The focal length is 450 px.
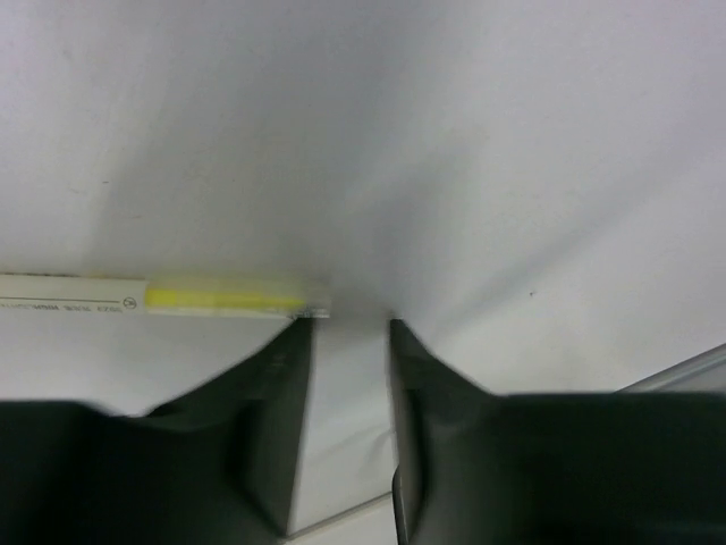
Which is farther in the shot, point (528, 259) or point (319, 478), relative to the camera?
point (319, 478)

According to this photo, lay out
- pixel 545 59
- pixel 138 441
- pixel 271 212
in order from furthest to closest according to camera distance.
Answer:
pixel 271 212
pixel 545 59
pixel 138 441

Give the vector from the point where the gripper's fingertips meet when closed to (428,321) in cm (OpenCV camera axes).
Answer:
(2.7, -0.2, 0.2)

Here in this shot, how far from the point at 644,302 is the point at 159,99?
6.09 inches

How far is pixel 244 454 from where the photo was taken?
7.6 cm

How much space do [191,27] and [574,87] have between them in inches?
3.04

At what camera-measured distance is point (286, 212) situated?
0.376 feet

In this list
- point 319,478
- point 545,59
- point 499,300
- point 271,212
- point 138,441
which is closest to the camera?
point 138,441

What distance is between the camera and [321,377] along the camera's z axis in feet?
0.580

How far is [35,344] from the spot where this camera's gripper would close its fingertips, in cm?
11.1

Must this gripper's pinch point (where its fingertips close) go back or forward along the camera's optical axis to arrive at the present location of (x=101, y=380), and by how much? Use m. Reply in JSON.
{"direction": "forward", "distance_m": 0.025}

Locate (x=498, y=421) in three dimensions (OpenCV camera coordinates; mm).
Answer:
(12, 13, 41)

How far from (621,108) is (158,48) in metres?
0.097

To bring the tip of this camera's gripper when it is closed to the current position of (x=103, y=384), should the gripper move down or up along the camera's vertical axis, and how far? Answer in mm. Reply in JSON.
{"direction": "down", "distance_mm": 26}

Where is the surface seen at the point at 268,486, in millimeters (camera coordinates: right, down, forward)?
(-21, 44, 93)

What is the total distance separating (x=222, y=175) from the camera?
0.347 feet

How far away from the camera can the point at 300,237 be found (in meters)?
0.121

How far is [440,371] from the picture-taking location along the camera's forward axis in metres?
0.097

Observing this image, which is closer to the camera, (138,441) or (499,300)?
(138,441)

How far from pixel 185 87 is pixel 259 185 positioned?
27 millimetres

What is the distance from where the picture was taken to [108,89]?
3.52 inches

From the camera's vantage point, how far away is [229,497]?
0.224ft

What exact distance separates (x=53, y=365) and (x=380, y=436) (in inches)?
5.70

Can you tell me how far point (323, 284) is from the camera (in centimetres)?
13.6

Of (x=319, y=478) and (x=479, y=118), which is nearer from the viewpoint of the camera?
(x=479, y=118)

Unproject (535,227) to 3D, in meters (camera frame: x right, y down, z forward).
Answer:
(0.047, -0.014, 0.121)

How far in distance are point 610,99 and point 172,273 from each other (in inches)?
4.76
